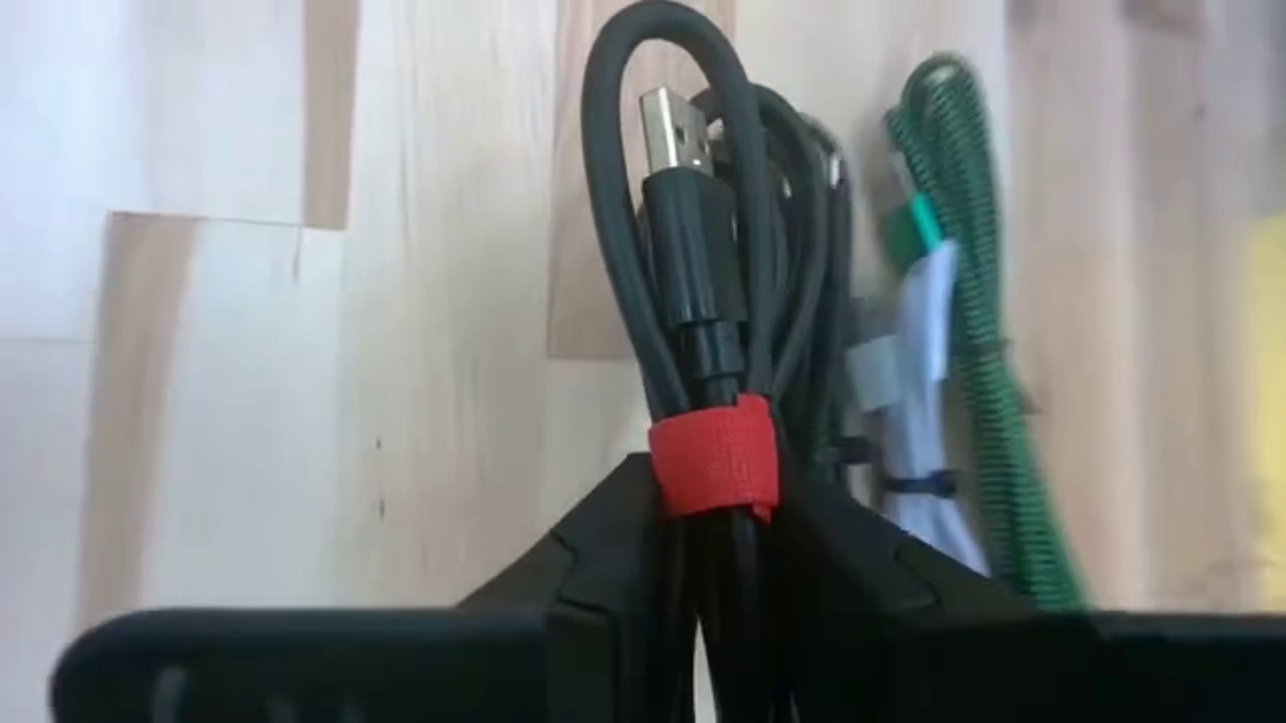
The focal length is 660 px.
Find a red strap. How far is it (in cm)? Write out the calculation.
Location: (712, 444)
Endpoints: (656, 474), (777, 454)
Apparent size = sqrt((777 - 656)**2 + (474 - 454)**2) = 123 px
Actual size ~ 1.7 cm
Distance = focal length * actual size / apparent size = 660 * 1.7 / 123 = 9.1 cm
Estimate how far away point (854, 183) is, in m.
0.176
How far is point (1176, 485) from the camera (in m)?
0.198
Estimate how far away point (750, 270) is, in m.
0.100
